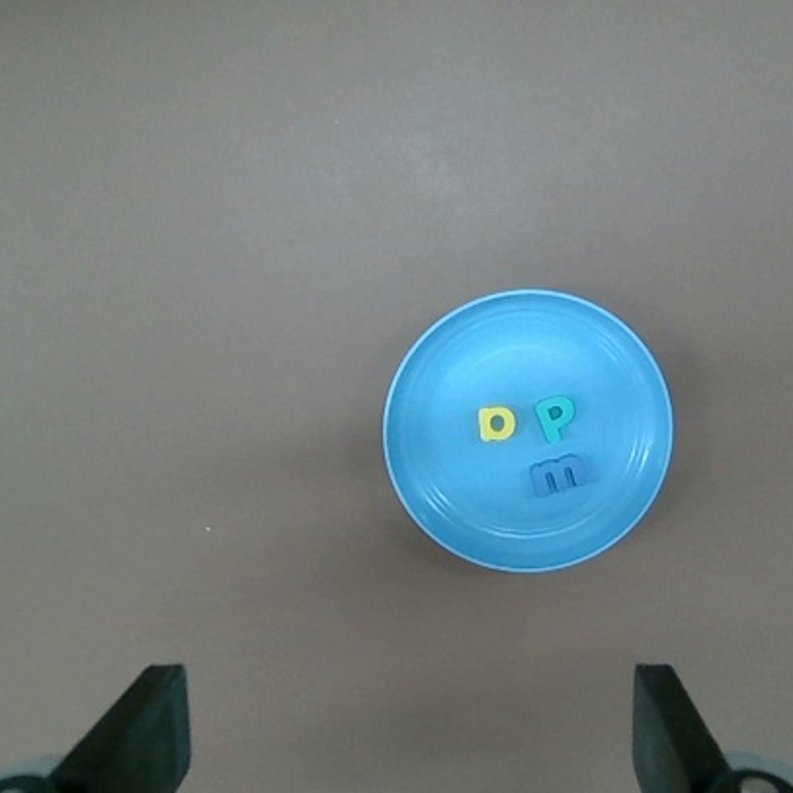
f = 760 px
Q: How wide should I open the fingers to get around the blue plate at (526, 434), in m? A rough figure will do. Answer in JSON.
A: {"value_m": 0.20}
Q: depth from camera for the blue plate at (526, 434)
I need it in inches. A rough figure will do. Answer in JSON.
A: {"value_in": 21}
